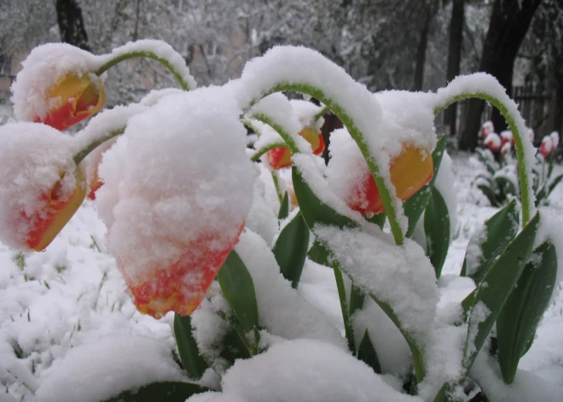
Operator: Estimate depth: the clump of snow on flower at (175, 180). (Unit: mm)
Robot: Roughly 218 mm
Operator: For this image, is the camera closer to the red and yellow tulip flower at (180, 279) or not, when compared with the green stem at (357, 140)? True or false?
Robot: True
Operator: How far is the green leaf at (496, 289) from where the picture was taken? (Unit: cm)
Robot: Roughly 31.1 cm
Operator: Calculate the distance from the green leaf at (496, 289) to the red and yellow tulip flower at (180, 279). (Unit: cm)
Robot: Roughly 16.9 cm
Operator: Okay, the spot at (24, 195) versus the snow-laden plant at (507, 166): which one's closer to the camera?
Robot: The spot at (24, 195)
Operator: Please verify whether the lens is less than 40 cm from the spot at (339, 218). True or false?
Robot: True
